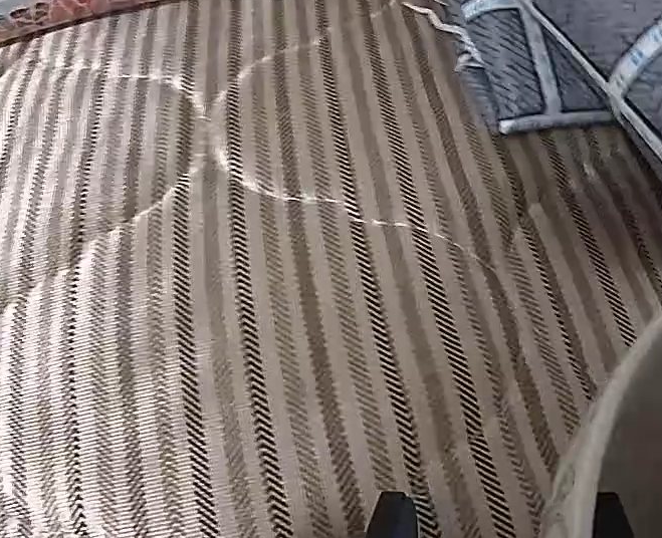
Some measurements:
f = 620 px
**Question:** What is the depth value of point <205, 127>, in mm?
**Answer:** 187

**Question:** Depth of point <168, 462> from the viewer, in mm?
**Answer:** 135

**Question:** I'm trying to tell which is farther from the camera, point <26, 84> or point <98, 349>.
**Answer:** point <26, 84>

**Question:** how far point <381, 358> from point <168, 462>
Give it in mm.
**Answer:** 56

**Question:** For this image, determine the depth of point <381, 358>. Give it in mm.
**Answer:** 147

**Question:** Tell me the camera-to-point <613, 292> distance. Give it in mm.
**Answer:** 155

